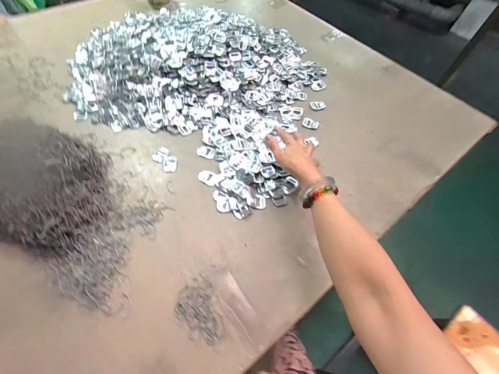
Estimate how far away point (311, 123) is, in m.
0.626
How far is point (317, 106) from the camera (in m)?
0.662
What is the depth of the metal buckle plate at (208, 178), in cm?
53.5
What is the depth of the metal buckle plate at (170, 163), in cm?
55.3
